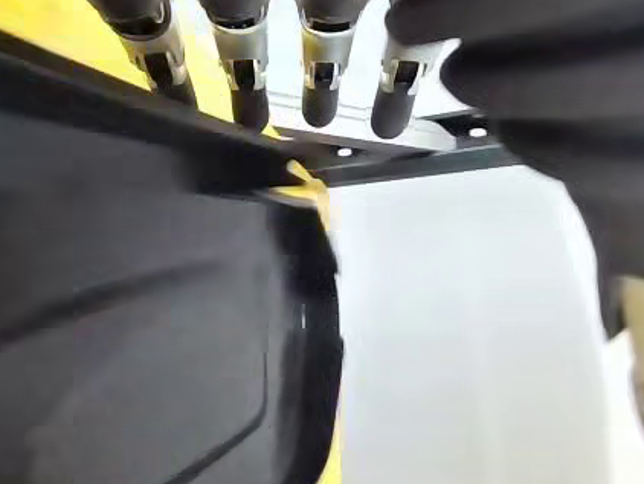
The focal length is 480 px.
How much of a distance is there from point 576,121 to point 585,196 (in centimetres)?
2.5

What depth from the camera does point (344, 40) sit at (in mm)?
146

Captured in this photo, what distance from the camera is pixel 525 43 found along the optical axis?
0.076 metres

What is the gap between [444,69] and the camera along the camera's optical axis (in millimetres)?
91

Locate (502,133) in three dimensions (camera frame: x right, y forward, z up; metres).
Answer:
(0.040, 0.111, 0.024)

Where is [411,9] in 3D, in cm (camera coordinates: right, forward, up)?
(1.3, 7.4, 3.5)

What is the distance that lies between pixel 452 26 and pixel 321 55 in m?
0.087

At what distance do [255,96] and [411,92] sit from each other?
2.40 inches

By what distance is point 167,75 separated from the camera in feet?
0.473

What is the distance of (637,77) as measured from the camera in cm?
7.3

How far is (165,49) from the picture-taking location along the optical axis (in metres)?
0.133

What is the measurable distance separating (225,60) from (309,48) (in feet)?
0.088

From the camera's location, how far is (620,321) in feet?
0.479

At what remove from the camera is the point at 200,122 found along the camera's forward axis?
16.0 centimetres

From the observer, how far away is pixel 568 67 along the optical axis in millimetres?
78

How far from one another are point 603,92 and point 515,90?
0.041 feet

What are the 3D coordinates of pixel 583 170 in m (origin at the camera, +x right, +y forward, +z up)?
(0.052, 0.101, 0.014)
